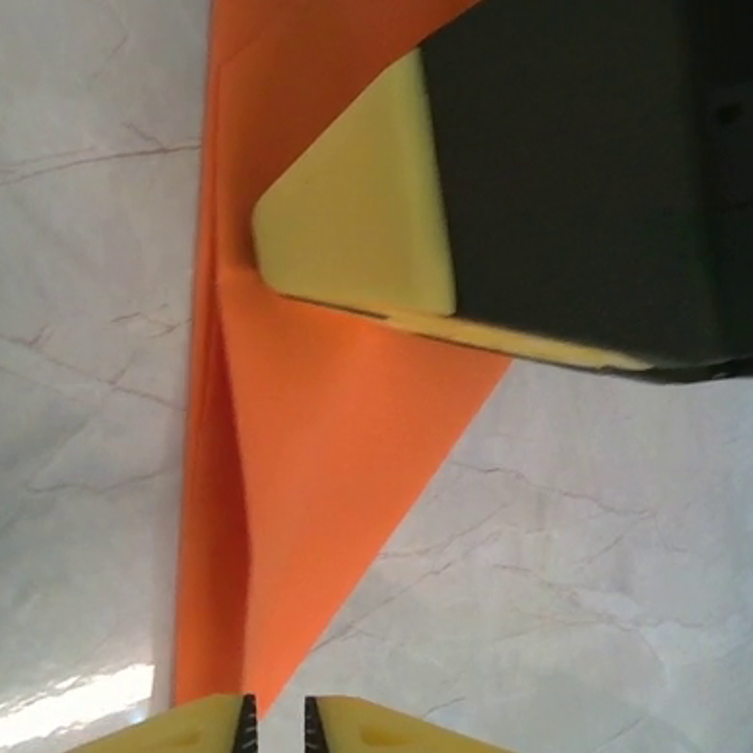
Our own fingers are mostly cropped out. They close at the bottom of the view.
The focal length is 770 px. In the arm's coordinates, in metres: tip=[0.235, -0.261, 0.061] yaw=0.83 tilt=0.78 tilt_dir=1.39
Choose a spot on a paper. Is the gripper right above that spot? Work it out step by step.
Paper: at (305, 462)
Where the gripper would land: (105, 642)
Offset right in the picture ~ 0.043 m
Offset up in the picture ~ 0.027 m
Picture right, in the arm's axes = (cos(yaw), sin(yaw)) = (cos(0.83), sin(0.83)) = (0.675, 0.738)
Picture up, in the arm's axes = (-sin(yaw), cos(yaw)) = (-0.738, 0.675)
Move = offset right * picture right + offset up * picture up = 0.043 * (0.675, 0.738) + 0.027 * (-0.738, 0.675) = (0.009, 0.050) m
Target = tip + move = (0.235, -0.261) + (0.009, 0.050) = (0.244, -0.211) m
Distance to move = sqrt(0.009**2 + 0.050**2) = 0.051 m
Lined up (within 0.02 m)? 0.051 >= 0.02, so no
